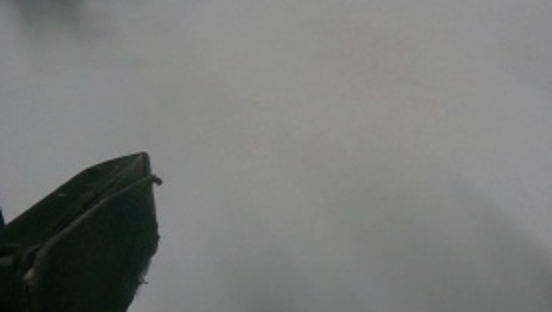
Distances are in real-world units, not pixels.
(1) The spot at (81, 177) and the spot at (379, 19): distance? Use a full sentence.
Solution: The 3D distance between the spot at (81, 177) and the spot at (379, 19) comes to 22.2 cm.
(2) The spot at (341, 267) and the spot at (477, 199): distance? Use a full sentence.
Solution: The 3D distance between the spot at (341, 267) and the spot at (477, 199) comes to 6.4 cm.
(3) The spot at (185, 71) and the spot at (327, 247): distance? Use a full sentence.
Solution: The 3D distance between the spot at (185, 71) and the spot at (327, 247) comes to 13.8 cm.
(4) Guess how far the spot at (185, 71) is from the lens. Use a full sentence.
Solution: From the lens, the spot at (185, 71) is about 25.4 cm away.
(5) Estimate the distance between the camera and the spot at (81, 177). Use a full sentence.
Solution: The distance from the camera to the spot at (81, 177) comes out to 8.2 cm.
